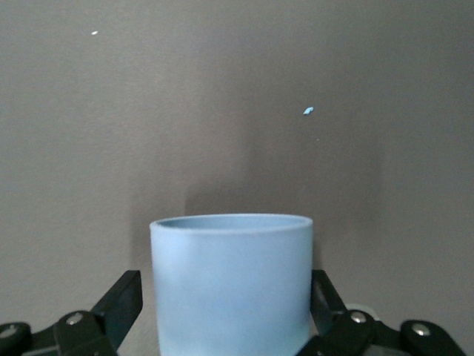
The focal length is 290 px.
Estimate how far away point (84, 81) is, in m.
0.192
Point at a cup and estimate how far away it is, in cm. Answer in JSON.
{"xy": [232, 272], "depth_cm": 11.0}
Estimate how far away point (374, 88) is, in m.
0.202
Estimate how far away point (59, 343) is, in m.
0.093
